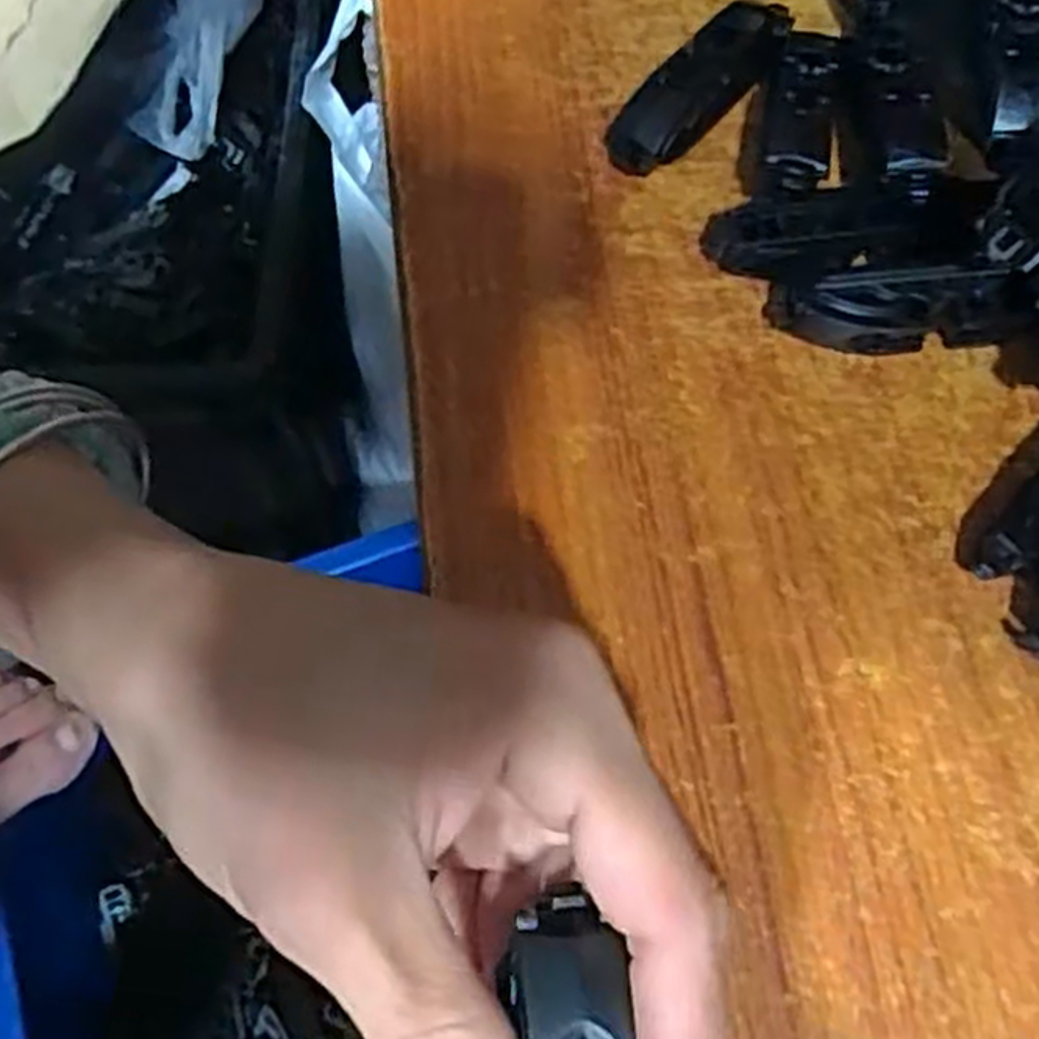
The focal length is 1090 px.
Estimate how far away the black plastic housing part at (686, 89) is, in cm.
32.1
